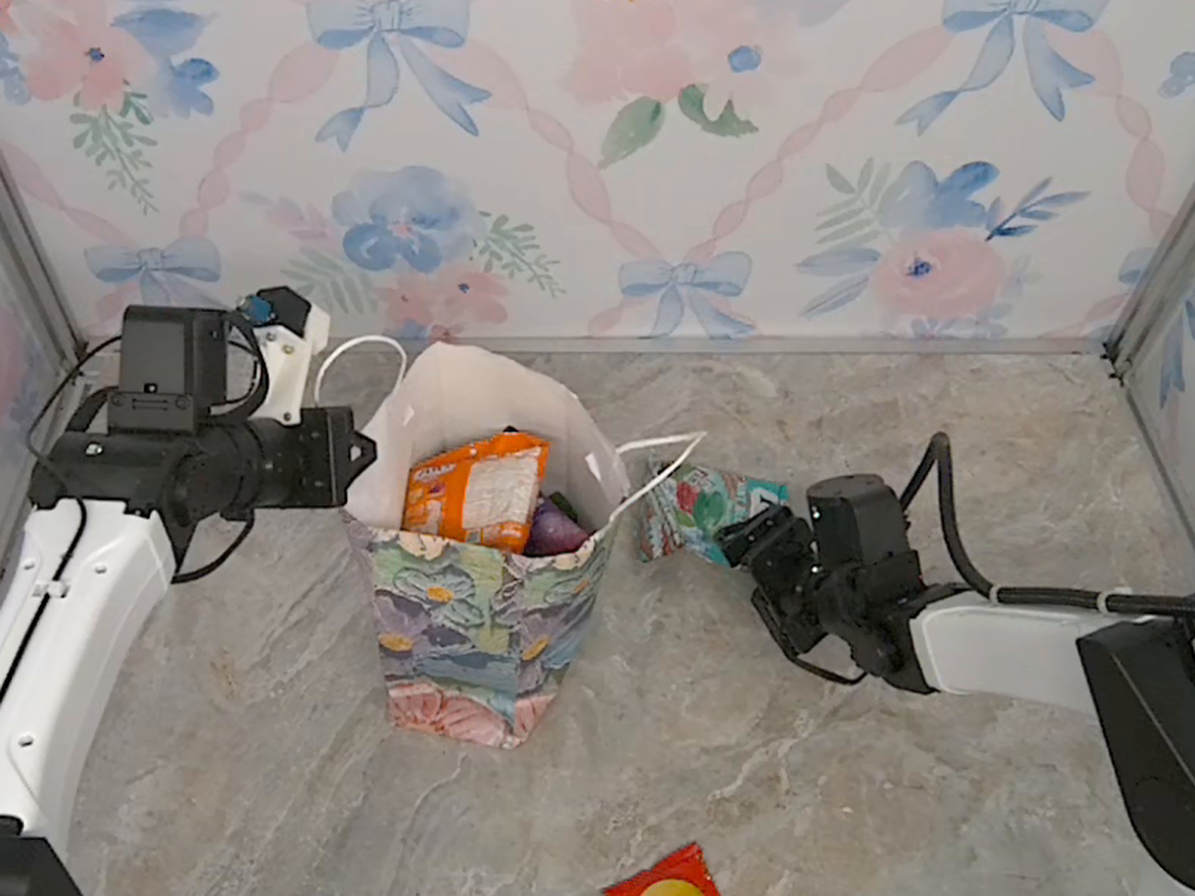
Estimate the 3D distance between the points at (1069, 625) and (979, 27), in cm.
62.1
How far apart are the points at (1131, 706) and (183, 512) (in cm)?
48.2
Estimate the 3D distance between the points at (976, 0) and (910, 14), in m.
0.054
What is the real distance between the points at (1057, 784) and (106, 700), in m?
0.766
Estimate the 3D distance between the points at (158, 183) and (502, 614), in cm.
60.9
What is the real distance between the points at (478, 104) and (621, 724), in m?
0.585
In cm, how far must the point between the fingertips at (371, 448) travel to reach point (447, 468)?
9.3
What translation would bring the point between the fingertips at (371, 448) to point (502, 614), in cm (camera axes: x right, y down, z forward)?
9.8, 11.9, -3.1
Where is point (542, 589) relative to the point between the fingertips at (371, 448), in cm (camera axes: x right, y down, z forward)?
12.7, 9.9, -4.9
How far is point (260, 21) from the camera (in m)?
0.977
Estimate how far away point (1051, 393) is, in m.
1.195
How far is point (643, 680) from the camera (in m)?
0.978
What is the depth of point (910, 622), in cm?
72.9
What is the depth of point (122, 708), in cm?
95.9
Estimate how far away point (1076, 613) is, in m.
0.605
